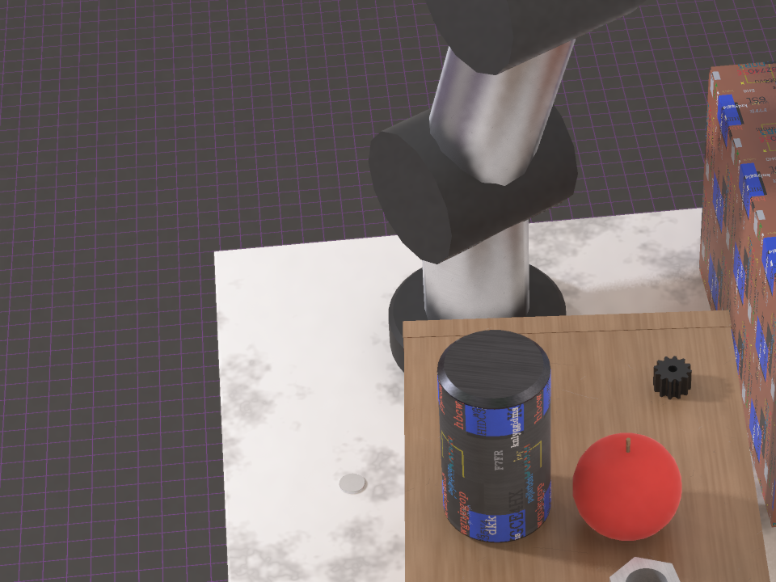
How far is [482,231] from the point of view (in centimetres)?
171.6

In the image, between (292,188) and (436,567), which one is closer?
(436,567)

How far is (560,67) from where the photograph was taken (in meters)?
1.603

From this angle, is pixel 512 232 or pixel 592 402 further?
pixel 512 232

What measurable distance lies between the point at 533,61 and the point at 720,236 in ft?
0.963

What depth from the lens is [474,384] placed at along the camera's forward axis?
4.536 feet

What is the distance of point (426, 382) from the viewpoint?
1.561 meters

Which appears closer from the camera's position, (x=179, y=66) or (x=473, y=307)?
(x=473, y=307)

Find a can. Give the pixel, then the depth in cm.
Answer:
(495, 435), 138.7 cm

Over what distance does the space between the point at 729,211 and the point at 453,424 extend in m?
0.436

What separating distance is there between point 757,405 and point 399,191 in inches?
11.77

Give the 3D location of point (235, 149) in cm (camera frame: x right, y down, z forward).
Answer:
(-22.4, -20.9, 352.9)

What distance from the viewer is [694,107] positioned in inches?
139.80

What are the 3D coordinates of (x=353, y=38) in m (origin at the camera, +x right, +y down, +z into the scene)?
(-0.053, -0.392, 3.723)

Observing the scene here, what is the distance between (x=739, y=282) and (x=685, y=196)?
1671 mm

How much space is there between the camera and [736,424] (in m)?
1.519

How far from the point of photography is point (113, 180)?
3488mm

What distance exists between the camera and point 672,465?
1.428m
